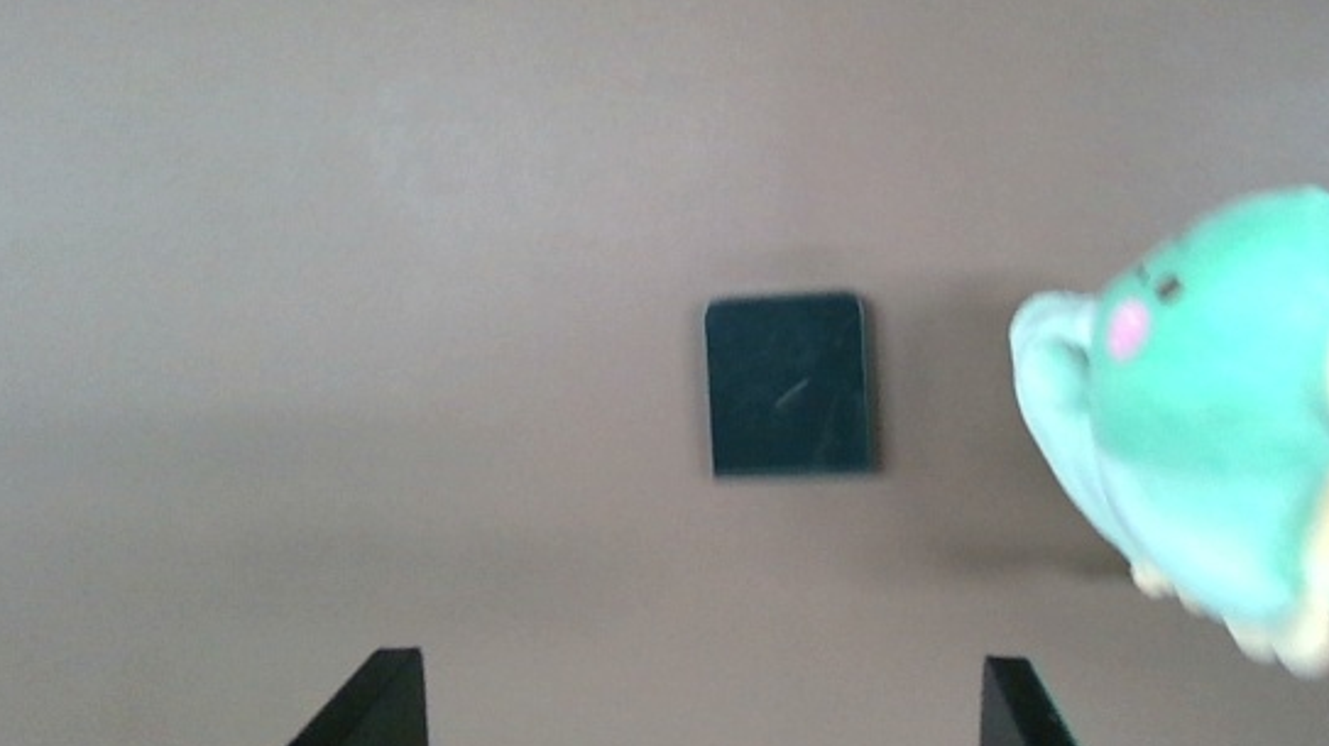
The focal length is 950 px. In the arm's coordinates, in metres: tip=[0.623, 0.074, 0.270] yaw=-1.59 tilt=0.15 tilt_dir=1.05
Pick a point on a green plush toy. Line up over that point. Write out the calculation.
Green plush toy: pixel (1271, 417)
Where the gripper would land: (826, 438)
Gap right in the picture ≈ 0.128 m
Gap up in the picture ≈ 0.032 m
Picture right, in the arm's axes = (cos(yaw), sin(yaw)) = (cos(-1.59), sin(-1.59)) = (-0.019, -1.000)
Picture up, in the arm's axes = (-sin(yaw), cos(yaw)) = (1.000, -0.019)
Move = gap right × picture right + gap up × picture up = 0.128 × (-0.019, -1.000) + 0.032 × (1.000, -0.019) = (0.030, -0.129) m
New position = tip + move = (0.623, 0.074) + (0.030, -0.129) = (0.653, -0.055) m
Distance to move = √(0.030² + (-0.129)²) = 0.132 m
Lined up to begin with (within 0.02 m)? 0.132 ≥ 0.02, so no
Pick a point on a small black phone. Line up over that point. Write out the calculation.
Small black phone: pixel (789, 387)
Where the gripper would land: (826, 438)
Gap right in the picture ≈ -0.016 m
Gap up in the picture ≈ 0.024 m
Picture right, in the arm's axes = (cos(yaw), sin(yaw)) = (cos(-1.59), sin(-1.59)) = (-0.019, -1.000)
Picture up, in the arm's axes = (-sin(yaw), cos(yaw)) = (1.000, -0.019)
Move = gap right × picture right + gap up × picture up = -0.016 × (-0.019, -1.000) + 0.024 × (1.000, -0.019) = (0.024, 0.016) m
New position = tip + move = (0.623, 0.074) + (0.024, 0.016) = (0.647, 0.090) m
Distance to move = √(0.024² + 0.016²) = 0.029 m
Lined up to begin with (within 0.02 m)? 0.029 ≥ 0.02, so no
